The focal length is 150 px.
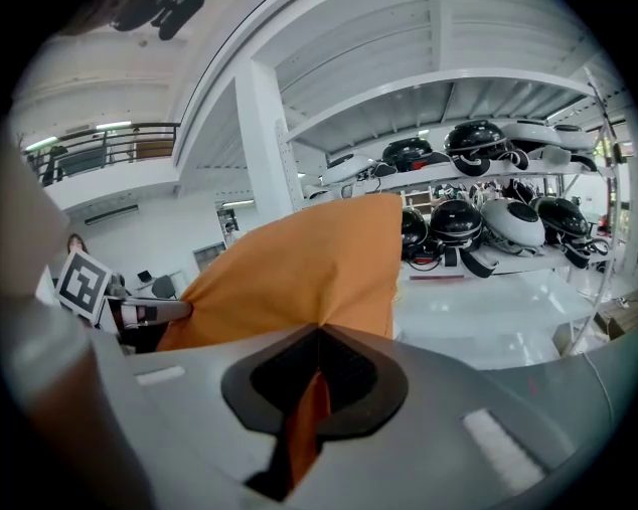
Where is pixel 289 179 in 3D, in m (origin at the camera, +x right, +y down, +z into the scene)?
(-0.178, -0.450, 0.845)

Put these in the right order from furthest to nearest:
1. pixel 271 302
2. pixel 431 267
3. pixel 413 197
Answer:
pixel 413 197
pixel 431 267
pixel 271 302

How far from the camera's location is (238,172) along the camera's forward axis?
3.014m

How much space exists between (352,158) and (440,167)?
43.4 cm

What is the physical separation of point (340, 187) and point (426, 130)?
853mm

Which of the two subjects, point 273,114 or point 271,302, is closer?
point 271,302

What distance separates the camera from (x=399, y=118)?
677mm

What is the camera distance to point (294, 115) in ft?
5.123

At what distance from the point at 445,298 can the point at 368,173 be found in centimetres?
96.7

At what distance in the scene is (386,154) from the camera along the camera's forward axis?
2.278 ft

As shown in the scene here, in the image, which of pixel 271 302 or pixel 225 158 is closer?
pixel 271 302

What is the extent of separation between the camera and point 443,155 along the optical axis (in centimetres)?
43.6

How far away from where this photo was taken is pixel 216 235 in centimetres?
366.9

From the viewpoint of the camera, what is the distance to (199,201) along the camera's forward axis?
324.8cm

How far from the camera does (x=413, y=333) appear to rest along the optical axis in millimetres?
721

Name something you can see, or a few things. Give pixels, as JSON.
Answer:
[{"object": "pillow", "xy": [297, 275]}]

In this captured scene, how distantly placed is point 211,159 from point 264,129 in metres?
2.295

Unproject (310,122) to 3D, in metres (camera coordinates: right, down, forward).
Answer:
(-0.047, -0.696, 0.645)
